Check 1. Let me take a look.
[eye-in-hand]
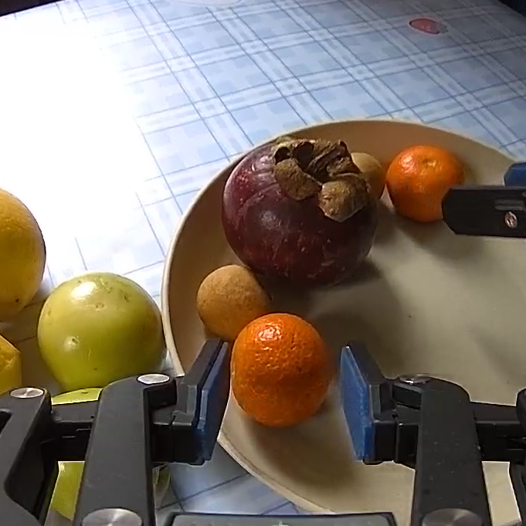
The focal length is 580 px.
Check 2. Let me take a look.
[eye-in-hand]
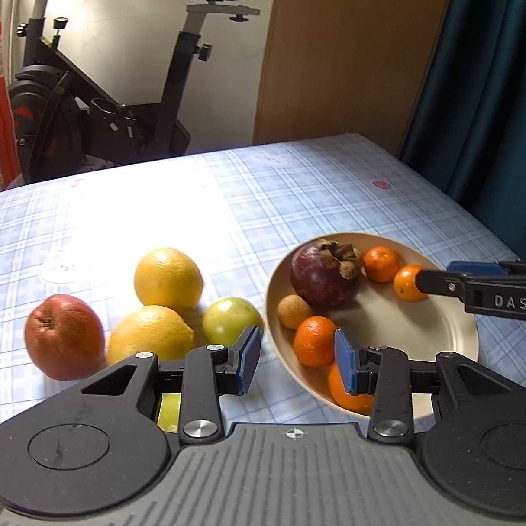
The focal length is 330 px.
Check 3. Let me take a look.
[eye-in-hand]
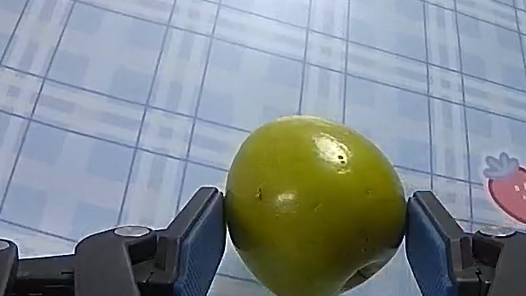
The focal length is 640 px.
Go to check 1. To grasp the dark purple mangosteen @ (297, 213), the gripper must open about 0.059 m.
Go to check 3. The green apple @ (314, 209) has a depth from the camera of 0.135 m.
